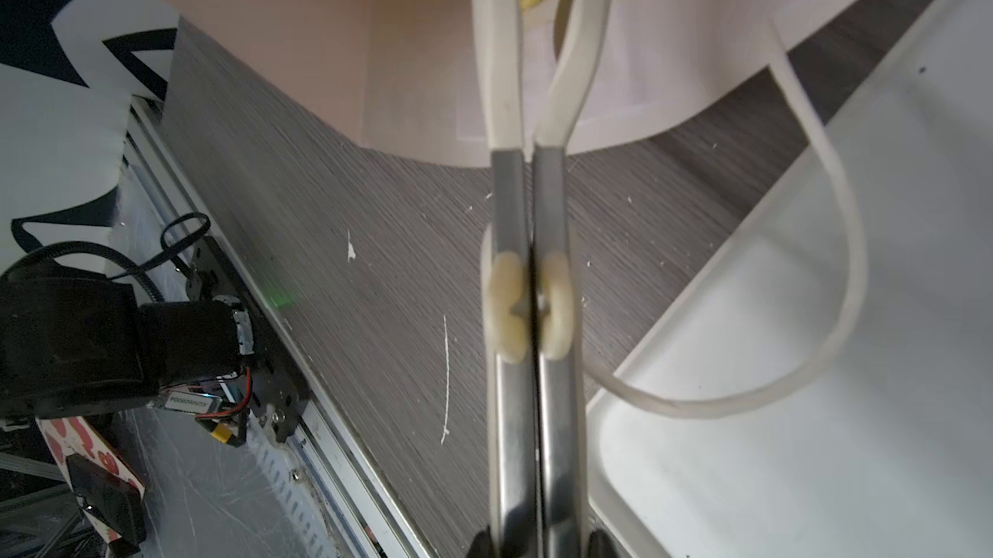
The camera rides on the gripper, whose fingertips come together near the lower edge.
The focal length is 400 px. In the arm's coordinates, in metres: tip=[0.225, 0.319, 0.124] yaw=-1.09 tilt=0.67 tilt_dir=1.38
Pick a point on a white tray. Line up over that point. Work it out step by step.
White tray: pixel (919, 458)
Where the gripper would land: (656, 426)
Offset right in the image ≈ 0.091 m
Offset up in the image ≈ 0.004 m
Image right, in the arm's axes = (cos(yaw), sin(yaw)) = (cos(-1.09), sin(-1.09)) = (0.462, -0.887)
Image up, in the arm's axes = (-sin(yaw), cos(yaw)) = (0.887, 0.462)
Move = offset right × image right + offset up × image up = 0.091 × (0.462, -0.887) + 0.004 × (0.887, 0.462) = (0.046, -0.079) m
Goal = tip + move = (0.225, 0.319) + (0.046, -0.079) = (0.271, 0.240) m
Distance to move = √(0.046² + (-0.079)²) = 0.091 m
Lined up already (within 0.02 m)? 0.091 ≥ 0.02, so no
